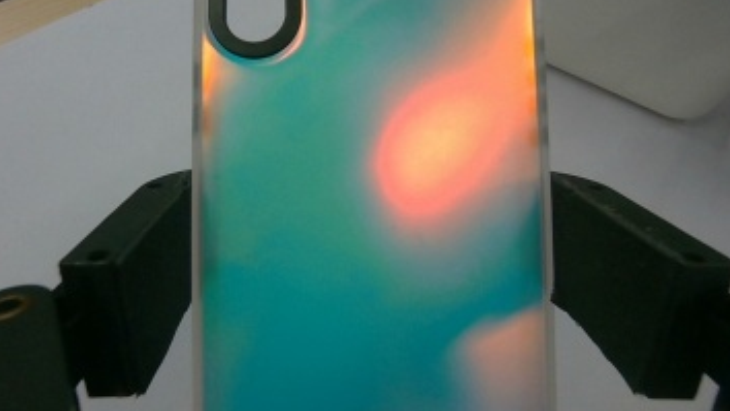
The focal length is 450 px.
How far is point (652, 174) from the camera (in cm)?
26.1
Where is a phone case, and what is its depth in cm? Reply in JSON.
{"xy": [370, 310], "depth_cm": 7.6}
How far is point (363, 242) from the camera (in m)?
0.08
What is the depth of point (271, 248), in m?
0.08
